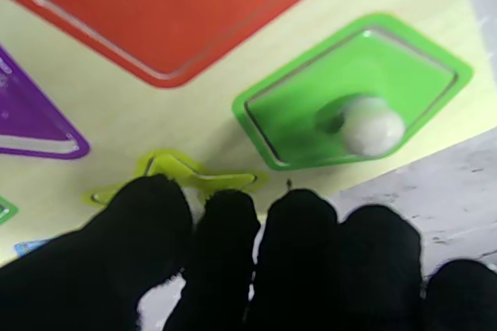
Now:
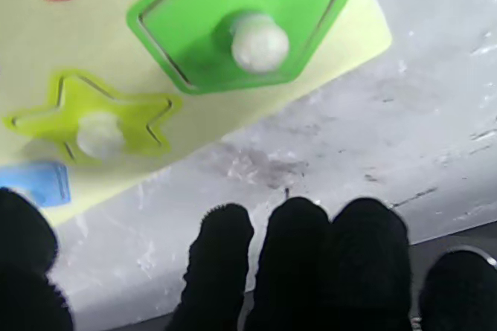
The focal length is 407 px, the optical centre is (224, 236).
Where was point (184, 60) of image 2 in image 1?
[280, 140]
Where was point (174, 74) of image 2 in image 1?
[267, 153]
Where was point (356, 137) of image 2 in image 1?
[433, 204]
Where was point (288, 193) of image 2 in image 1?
hidden
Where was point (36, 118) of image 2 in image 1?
hidden
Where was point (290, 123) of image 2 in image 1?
[369, 192]
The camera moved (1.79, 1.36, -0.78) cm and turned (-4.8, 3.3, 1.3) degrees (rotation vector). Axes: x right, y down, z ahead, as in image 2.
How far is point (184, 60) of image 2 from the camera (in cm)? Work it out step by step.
Match in image 1: (280, 140)
Lens distortion: small
Without the rotation = (280, 140) rotated by (4.8, -3.3, -1.3) degrees = (255, 103)
Parallax in x = 255 − 184 = 71 px
Pixels from centre = 255 − 224 = 31 px
Depth = (focal length × move right − pixels from centre × move ahead) ÷ parallax = (407 × 1.79 − 31 × (-0.78)) ÷ 71 = (728.53 − (-24.18)) ÷ 71 = 752.71 ÷ 71 = 10.6 cm
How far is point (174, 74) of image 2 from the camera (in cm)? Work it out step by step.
Match in image 1: (267, 153)
Lens distortion: small
Without the rotation = (267, 153) rotated by (4.8, -3.3, -1.3) degrees = (242, 117)
Parallax in x = 242 − 174 = 68 px
Pixels from centre = 242 − 224 = 18 px
Depth = (focal length × move right − pixels from centre × move ahead) ÷ parallax = (407 × 1.79 − 18 × (-0.78)) ÷ 68 = (728.53 − (-14.04)) ÷ 68 = 742.57 ÷ 68 = 10.9 cm
